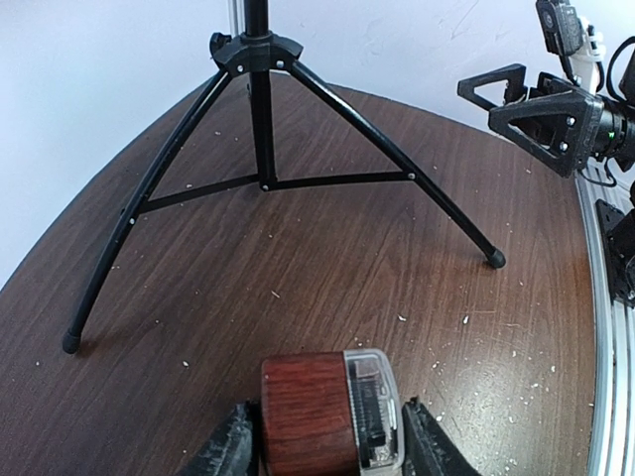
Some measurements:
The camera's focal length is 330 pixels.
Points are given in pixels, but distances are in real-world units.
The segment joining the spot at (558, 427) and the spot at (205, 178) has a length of 49.7 cm.
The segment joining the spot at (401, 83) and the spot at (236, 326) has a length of 52.0 cm.
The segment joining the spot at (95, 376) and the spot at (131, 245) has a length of 15.2 cm.
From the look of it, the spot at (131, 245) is 33.7 cm from the camera.
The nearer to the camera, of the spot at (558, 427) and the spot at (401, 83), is the spot at (558, 427).
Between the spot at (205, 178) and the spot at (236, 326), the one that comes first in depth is the spot at (236, 326).
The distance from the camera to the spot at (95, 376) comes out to 25.0 cm.
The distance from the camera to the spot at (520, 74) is 26.1 cm.
